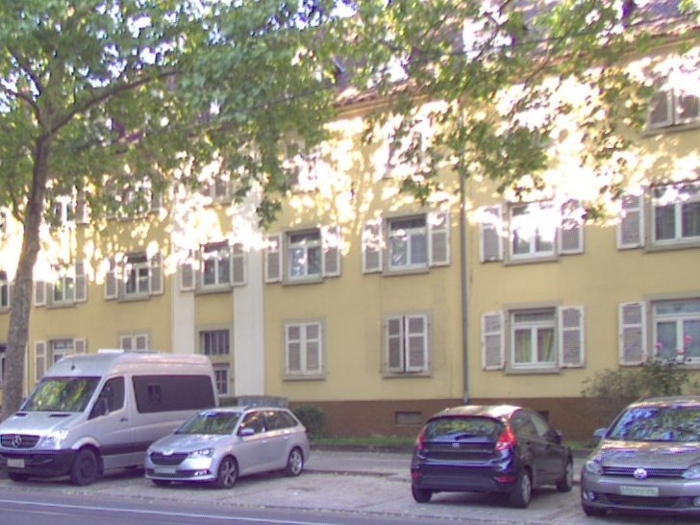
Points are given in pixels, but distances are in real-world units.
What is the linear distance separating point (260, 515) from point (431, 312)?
16700 millimetres

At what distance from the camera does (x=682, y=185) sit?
2715 centimetres

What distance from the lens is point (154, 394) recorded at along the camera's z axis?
64.3 feet

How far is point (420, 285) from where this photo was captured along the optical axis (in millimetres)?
29421

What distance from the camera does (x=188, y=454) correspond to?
16.9 meters

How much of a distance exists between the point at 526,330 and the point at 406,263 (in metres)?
3.95

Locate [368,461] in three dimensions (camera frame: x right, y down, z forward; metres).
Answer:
(0.44, 4.56, 23.21)

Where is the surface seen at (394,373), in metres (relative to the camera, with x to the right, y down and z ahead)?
(1.27, 3.19, 29.29)

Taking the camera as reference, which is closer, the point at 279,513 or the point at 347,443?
the point at 279,513

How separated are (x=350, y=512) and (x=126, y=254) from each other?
70.8 feet

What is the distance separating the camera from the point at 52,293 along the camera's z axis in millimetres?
35614

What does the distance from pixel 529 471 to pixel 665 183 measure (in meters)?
14.0

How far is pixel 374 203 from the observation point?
30.3m

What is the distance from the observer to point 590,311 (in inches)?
1080

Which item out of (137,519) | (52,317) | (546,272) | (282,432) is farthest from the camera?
(52,317)

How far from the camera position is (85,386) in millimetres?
20333

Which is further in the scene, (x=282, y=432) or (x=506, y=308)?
(x=506, y=308)

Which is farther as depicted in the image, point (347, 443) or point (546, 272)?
point (546, 272)

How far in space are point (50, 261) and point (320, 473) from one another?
19.4 m

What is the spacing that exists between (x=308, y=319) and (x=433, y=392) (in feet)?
14.9

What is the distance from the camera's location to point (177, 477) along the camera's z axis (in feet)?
55.0

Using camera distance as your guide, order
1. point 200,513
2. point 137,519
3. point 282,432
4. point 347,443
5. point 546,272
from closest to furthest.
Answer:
point 137,519 < point 200,513 < point 282,432 < point 347,443 < point 546,272

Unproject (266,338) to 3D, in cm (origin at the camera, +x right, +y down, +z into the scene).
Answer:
(-265, 234, 3127)
